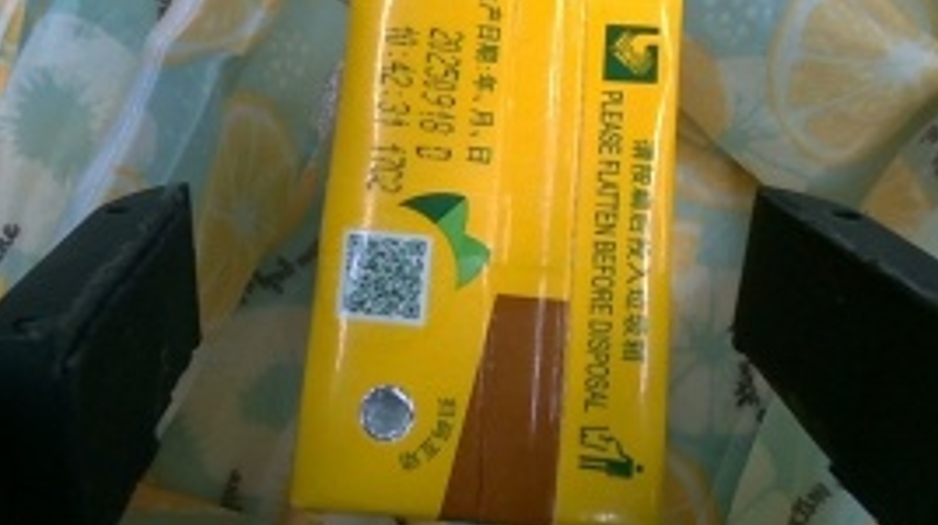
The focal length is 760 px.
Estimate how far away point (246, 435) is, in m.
0.187
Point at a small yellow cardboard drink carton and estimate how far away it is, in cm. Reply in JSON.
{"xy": [481, 404], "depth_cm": 8.2}
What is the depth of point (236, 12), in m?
0.119
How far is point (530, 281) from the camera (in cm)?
8.4
